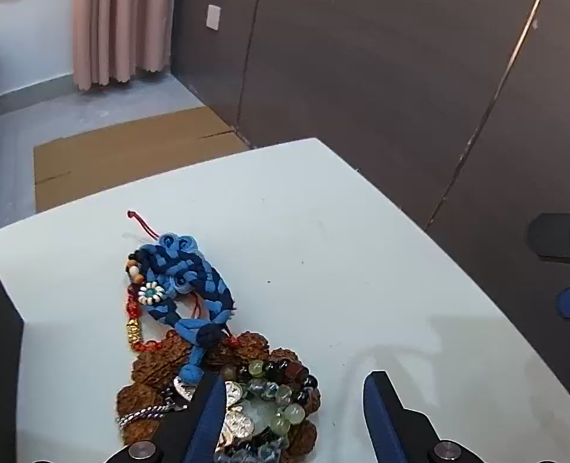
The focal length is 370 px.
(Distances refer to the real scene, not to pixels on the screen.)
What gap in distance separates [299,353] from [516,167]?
497 mm

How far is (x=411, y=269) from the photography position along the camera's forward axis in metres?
0.239

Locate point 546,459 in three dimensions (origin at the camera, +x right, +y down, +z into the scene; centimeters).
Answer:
(15.8, 12.9, 14.4)

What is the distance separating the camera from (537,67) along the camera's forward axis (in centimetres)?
40.5

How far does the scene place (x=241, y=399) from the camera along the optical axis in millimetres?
144

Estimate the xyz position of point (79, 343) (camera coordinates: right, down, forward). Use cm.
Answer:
(-10.7, 5.4, 16.1)

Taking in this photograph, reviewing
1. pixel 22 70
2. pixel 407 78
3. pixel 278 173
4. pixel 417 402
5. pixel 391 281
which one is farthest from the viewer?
pixel 22 70

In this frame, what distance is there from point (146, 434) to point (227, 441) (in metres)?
0.032

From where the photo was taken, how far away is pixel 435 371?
0.184 m

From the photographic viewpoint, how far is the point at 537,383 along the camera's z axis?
7.19 inches

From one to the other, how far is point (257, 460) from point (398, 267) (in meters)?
0.162

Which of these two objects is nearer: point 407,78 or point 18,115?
point 407,78

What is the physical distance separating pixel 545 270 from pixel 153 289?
565mm

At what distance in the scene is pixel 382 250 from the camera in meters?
0.247

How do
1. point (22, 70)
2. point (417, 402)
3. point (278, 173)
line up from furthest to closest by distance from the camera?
point (22, 70) → point (278, 173) → point (417, 402)

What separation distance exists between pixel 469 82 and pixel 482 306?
1.469ft

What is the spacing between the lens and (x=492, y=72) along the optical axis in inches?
18.56

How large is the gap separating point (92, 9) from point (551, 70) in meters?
1.412

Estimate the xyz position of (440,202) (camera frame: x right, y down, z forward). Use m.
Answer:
(0.285, -0.060, 0.630)

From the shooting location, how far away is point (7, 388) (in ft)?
0.405

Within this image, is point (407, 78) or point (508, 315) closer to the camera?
point (508, 315)

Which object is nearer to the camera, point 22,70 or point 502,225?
point 502,225

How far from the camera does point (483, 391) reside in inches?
6.95
